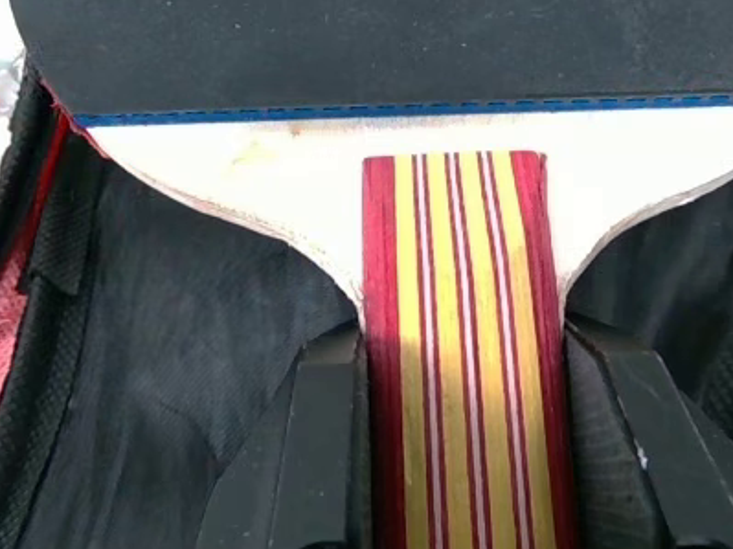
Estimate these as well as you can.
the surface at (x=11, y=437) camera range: 12.0 centimetres
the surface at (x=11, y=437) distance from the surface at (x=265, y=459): 7.2 centimetres
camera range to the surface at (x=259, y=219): 10.0 centimetres
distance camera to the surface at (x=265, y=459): 6.8 centimetres
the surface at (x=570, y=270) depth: 9.3 centimetres
